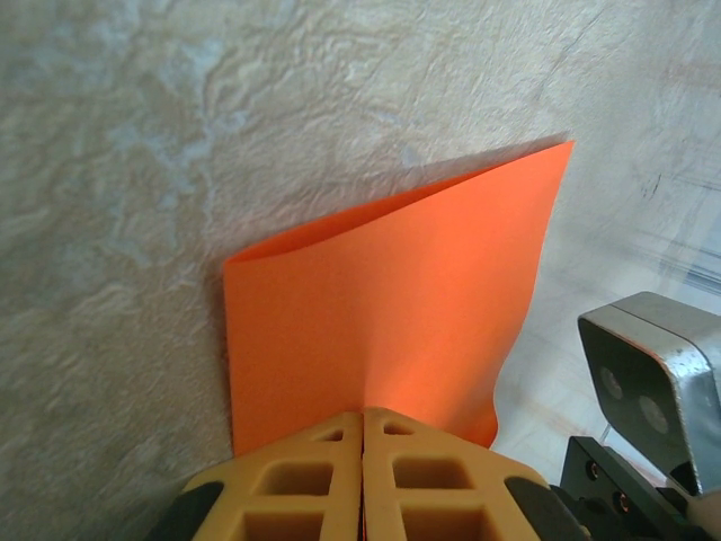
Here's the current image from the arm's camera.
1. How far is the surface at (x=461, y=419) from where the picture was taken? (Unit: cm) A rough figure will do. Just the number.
14
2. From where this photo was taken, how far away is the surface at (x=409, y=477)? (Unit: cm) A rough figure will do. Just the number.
7
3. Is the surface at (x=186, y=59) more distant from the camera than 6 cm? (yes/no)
no
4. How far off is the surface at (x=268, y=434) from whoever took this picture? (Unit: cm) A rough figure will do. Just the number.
7
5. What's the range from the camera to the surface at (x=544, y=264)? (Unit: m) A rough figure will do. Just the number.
0.14
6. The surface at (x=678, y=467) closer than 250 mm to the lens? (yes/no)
yes
